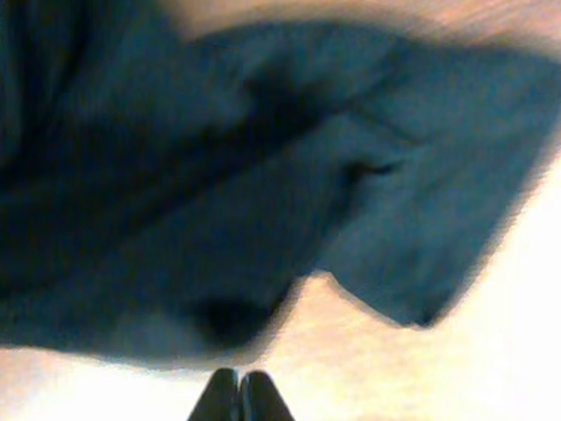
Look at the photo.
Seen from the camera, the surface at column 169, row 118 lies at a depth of 12.5 inches.
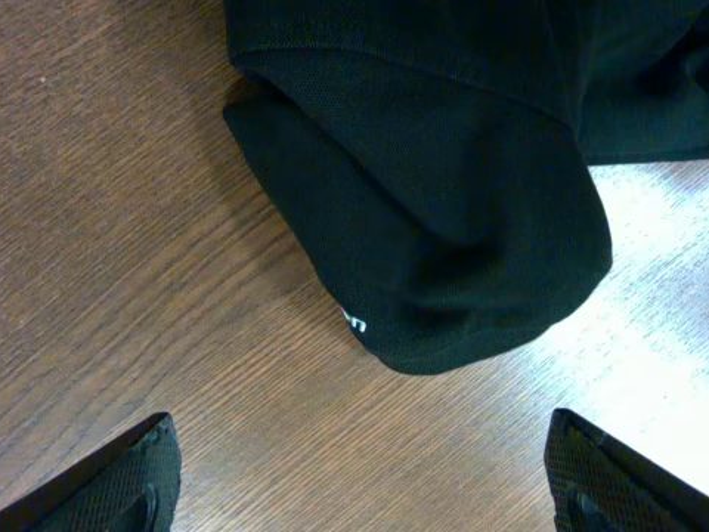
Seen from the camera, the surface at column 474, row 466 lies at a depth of 8.9 inches.
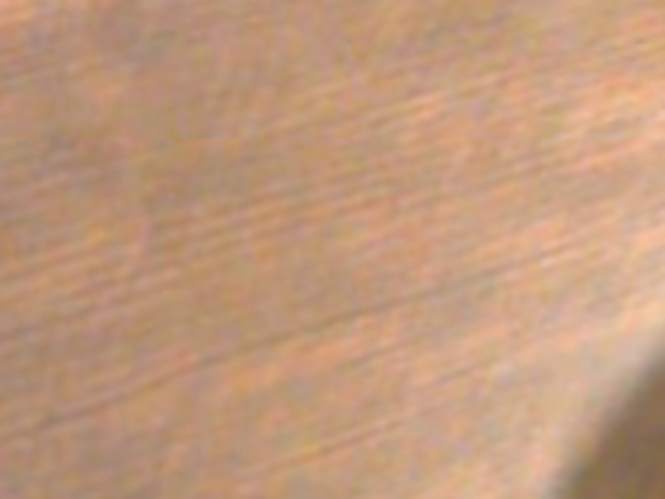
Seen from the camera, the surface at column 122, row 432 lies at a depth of 8.1 inches.
